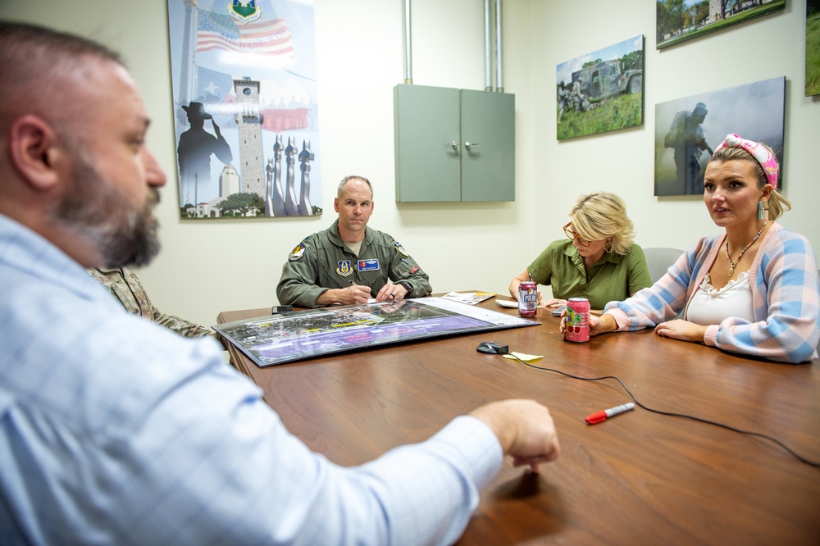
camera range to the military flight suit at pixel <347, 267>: 2.65m
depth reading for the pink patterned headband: 1.68m
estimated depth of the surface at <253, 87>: 2.92m
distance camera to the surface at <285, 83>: 2.98m
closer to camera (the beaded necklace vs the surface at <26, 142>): the surface at <26, 142>
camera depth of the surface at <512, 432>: 0.97m
